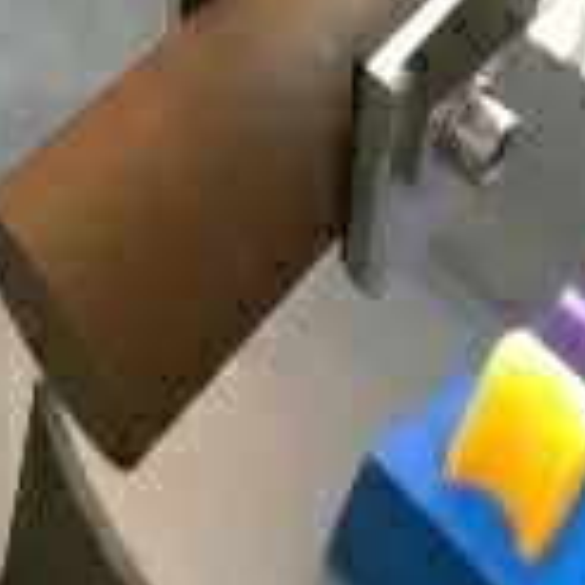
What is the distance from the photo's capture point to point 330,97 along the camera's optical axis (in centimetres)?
11.5

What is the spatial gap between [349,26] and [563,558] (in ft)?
0.845

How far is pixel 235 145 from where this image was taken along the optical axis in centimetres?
10.7

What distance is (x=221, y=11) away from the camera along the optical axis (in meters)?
0.118

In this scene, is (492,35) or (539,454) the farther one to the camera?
(539,454)

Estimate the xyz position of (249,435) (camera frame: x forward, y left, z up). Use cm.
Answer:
(38.1, 2.2, -5.5)

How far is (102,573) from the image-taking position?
0.736 feet

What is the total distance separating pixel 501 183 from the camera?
57.9 centimetres

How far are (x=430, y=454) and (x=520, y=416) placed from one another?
0.042 meters

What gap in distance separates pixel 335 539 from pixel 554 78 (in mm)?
348

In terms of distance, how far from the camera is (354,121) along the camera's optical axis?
0.117 meters

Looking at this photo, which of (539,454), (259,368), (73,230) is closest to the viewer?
(73,230)

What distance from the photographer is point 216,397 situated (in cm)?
39.1

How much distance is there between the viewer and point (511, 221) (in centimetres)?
57.6

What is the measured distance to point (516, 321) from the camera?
0.578 meters

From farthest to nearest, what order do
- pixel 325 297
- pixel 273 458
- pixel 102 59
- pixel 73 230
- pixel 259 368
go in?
pixel 325 297 > pixel 102 59 > pixel 259 368 > pixel 273 458 > pixel 73 230

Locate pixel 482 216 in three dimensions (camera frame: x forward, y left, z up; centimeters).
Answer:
(58.8, -14.8, 4.5)

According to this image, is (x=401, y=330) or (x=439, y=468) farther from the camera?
(x=401, y=330)

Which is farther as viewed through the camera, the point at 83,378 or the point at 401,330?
the point at 401,330

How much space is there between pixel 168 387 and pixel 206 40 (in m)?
0.040

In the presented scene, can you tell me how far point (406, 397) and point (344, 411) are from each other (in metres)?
0.054

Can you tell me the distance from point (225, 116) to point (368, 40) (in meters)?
0.027

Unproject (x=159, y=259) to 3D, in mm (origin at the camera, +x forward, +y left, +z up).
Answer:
(101, 18, 3)
